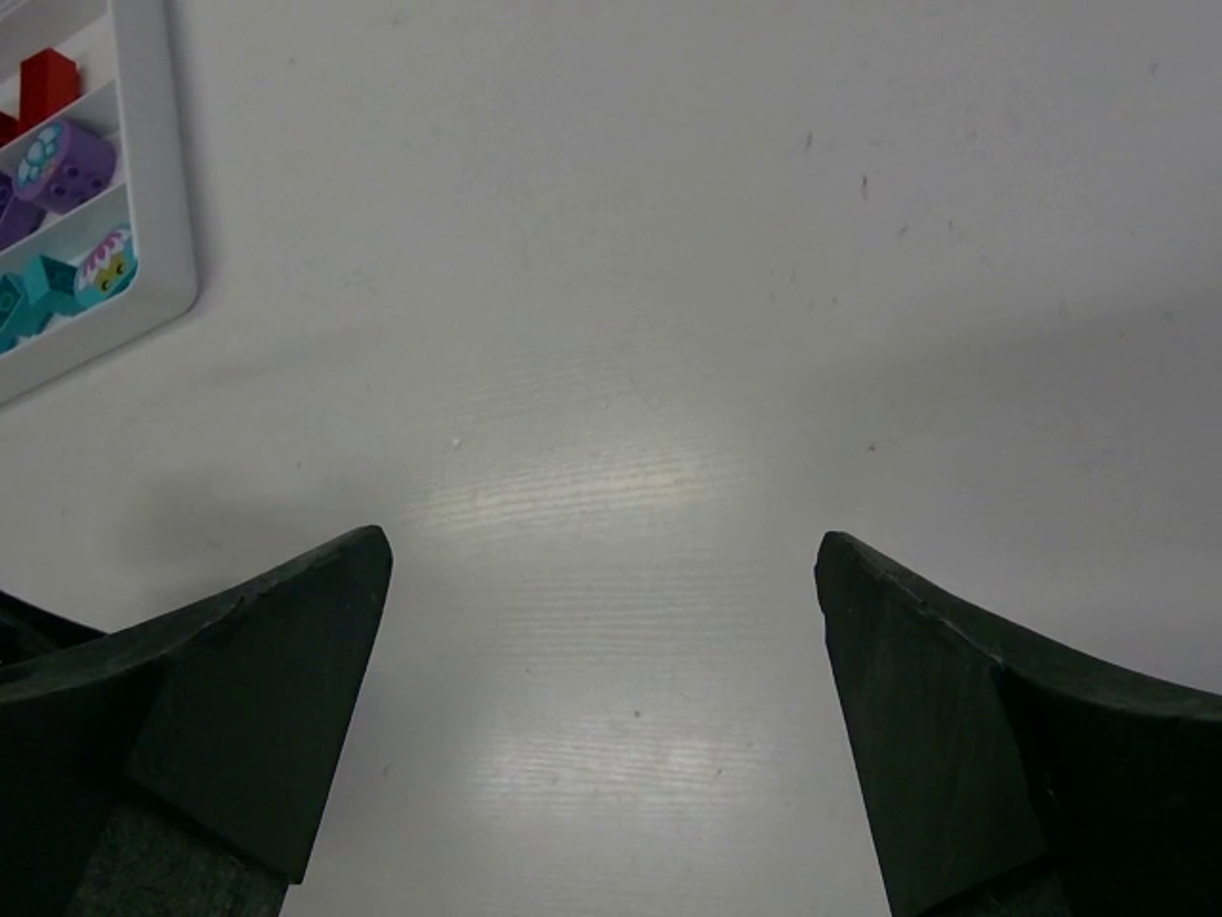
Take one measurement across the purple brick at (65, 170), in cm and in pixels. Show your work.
Physical span ≈ 6.1 cm
Edge pixels: (46, 209), (86, 131)
Apparent span = √((86 − 46)² + (209 − 131)²) = 88 px
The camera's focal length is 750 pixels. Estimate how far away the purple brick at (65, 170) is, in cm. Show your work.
Depth = focal length × physical span ÷ apparent span = 750 × 6.1 ÷ 88 = 52.0 cm
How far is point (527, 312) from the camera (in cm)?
39.5
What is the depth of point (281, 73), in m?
0.483
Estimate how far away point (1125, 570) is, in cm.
28.9
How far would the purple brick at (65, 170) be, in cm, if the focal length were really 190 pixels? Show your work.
Depth = focal length × physical span ÷ apparent span = 190 × 6.1 ÷ 88 = 13.2 cm
